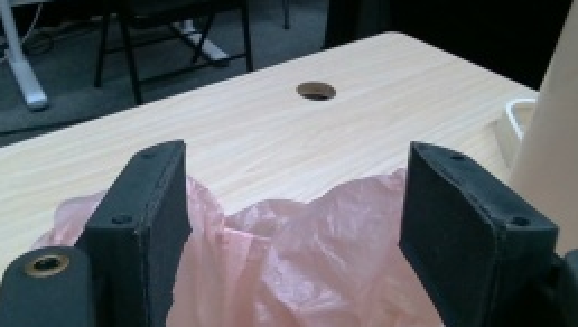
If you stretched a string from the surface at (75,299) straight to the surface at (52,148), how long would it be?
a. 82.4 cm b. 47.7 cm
b. 47.7 cm
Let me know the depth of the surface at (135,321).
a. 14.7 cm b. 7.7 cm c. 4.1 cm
b. 7.7 cm
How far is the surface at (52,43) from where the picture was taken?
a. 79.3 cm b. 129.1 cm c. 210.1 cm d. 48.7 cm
c. 210.1 cm
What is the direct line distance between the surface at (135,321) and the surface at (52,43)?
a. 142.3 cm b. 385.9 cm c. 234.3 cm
c. 234.3 cm
